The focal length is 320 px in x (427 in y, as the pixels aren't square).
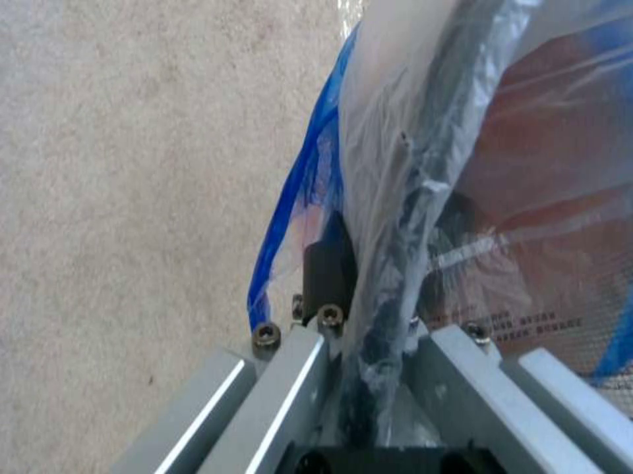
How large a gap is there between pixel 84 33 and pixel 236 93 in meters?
0.188

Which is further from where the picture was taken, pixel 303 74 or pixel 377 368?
pixel 303 74

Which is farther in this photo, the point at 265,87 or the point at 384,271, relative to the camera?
the point at 265,87

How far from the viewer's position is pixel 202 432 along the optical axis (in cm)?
7.1

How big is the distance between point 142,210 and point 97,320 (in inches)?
4.81

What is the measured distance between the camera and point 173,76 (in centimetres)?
42.9

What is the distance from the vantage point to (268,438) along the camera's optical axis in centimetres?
6.6

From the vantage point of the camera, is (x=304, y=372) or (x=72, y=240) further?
(x=72, y=240)

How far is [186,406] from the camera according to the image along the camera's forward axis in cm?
7.3

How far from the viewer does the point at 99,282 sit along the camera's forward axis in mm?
416

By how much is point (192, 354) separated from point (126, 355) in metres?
0.084

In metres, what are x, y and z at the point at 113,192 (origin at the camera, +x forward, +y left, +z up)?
(0.415, 0.263, 0.042)

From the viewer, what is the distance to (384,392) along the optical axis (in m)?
0.088

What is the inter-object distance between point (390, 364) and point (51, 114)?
478mm

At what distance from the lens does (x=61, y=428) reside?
411 millimetres

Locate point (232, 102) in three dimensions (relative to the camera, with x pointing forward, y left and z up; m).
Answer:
(0.455, 0.118, 0.142)

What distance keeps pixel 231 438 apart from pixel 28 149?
0.470 meters

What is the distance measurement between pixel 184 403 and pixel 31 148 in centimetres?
45.4

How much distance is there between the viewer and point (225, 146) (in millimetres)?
456

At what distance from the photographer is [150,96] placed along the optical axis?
1.385 feet

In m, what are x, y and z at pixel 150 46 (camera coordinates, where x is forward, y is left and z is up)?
(0.419, 0.216, 0.186)
